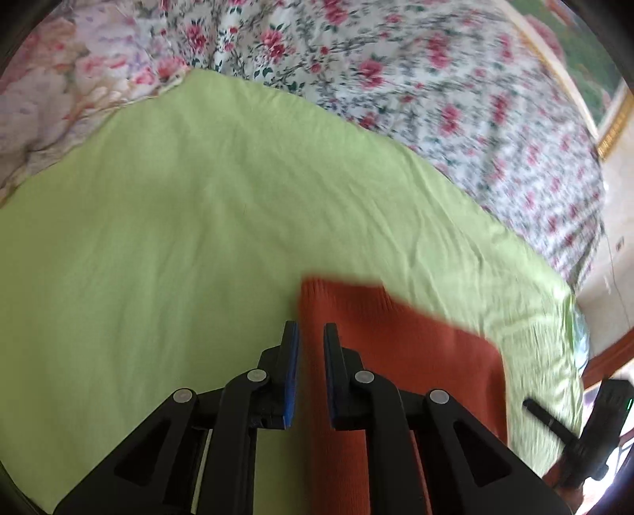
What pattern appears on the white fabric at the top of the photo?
The white fabric bears a floral pattern with pink and red flowers.
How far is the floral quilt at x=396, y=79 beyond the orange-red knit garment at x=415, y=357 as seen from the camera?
8.7 cm.
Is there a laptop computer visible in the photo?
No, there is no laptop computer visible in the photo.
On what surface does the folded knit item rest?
A light green sheet.
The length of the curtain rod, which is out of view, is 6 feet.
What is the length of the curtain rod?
The curtain rod is 6 feet long.
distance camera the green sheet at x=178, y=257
16.6 cm.
